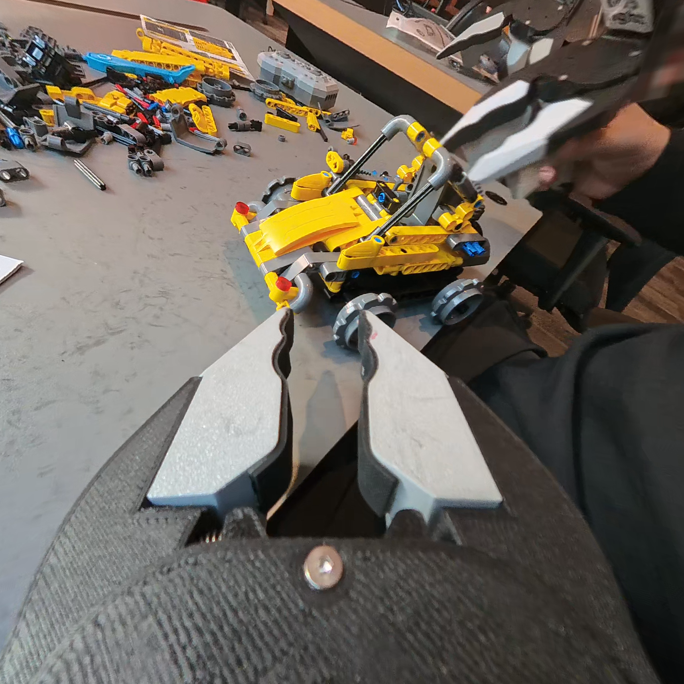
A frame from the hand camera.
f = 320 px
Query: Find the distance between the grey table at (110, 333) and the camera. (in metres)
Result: 0.146 metres
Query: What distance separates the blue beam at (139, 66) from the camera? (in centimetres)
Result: 31.5 centimetres
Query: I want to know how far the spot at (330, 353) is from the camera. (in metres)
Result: 0.185 metres
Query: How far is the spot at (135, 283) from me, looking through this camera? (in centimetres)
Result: 16.7 centimetres
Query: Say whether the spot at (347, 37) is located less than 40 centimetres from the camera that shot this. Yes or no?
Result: no
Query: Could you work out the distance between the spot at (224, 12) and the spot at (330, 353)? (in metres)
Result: 0.820 metres
